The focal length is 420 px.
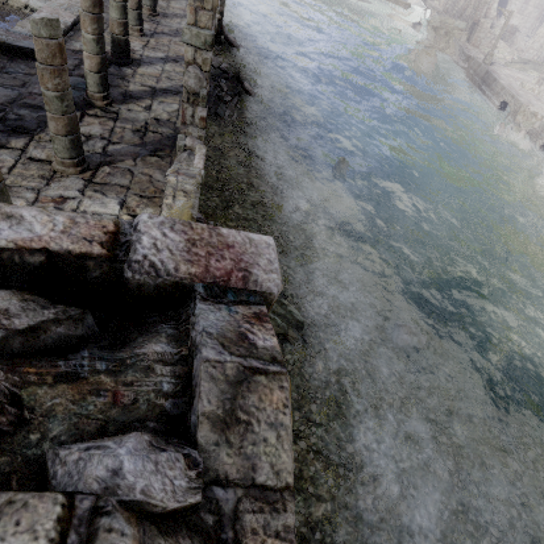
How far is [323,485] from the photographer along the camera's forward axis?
8.94 meters

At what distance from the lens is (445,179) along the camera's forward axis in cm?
2311

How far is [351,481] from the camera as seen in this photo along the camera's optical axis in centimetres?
920

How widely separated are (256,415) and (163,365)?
0.34m

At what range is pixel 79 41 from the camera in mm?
16692

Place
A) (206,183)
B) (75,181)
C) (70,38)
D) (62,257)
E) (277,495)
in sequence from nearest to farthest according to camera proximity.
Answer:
1. (277,495)
2. (62,257)
3. (75,181)
4. (206,183)
5. (70,38)

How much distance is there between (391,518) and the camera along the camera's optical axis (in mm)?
8877

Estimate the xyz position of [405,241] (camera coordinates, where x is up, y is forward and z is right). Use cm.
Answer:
(131, 1765, 584)

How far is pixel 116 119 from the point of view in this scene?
13.0 metres

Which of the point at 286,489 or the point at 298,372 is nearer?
the point at 286,489

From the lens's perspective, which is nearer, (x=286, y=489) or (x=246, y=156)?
(x=286, y=489)

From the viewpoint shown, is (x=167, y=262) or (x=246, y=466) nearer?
(x=246, y=466)

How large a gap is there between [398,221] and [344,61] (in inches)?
919

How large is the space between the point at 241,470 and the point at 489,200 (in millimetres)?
24907

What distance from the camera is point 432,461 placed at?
33.6ft

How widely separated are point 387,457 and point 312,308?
4695mm

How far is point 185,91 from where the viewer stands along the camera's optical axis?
37.5 feet

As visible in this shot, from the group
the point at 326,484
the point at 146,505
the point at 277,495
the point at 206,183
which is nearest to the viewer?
the point at 146,505

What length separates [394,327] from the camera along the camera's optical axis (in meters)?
13.2

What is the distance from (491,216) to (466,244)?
12.8 feet

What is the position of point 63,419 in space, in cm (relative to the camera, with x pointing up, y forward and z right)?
(-36, 112, -50)

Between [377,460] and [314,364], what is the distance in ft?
9.29

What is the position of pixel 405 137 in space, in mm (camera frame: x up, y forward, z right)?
(8730, 26360, 8742)
